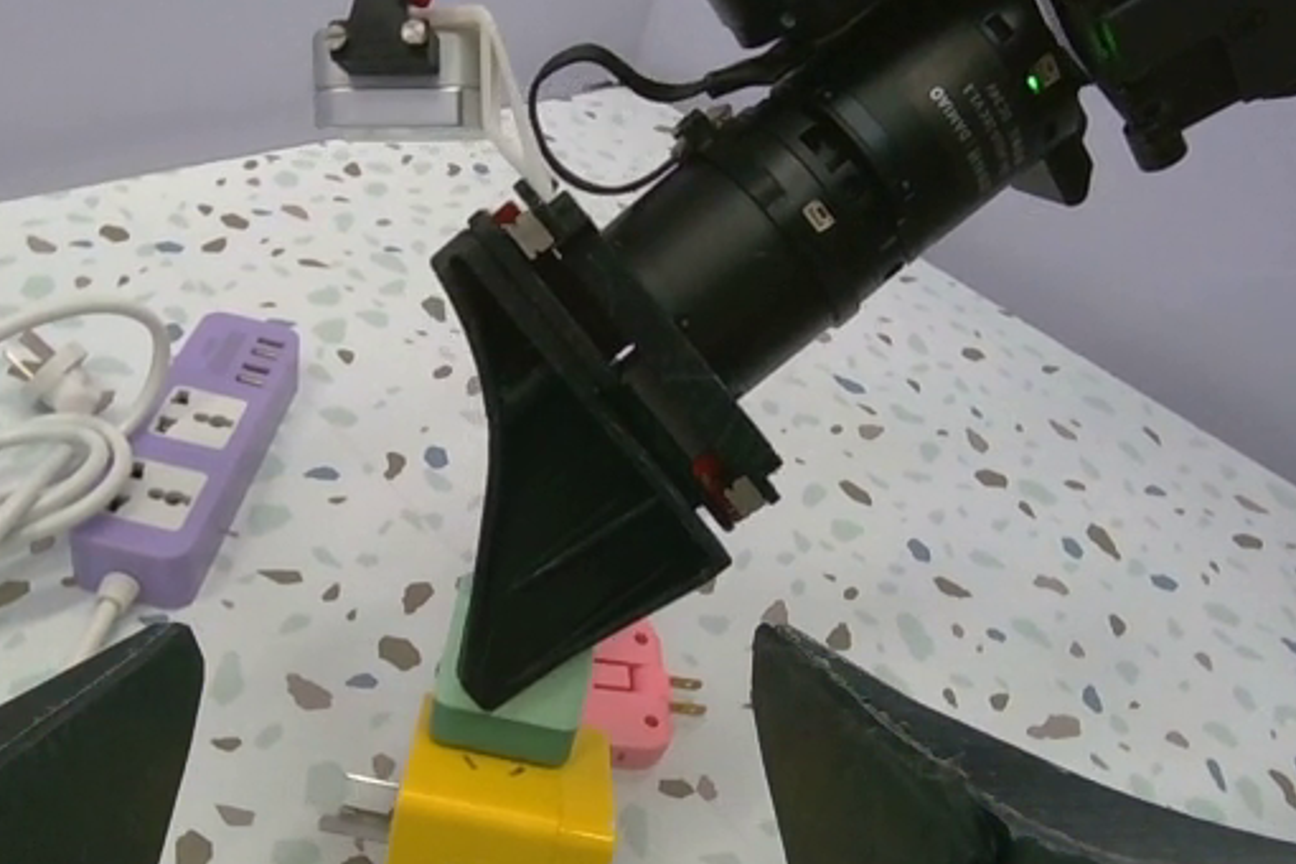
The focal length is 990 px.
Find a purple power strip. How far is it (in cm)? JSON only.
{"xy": [186, 445], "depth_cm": 41.4}
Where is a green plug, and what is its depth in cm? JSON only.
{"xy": [522, 705], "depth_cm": 27.0}
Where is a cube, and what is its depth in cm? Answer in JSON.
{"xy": [491, 862], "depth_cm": 25.6}
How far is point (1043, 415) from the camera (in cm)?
63.3
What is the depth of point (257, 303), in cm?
54.5
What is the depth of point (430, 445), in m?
0.491
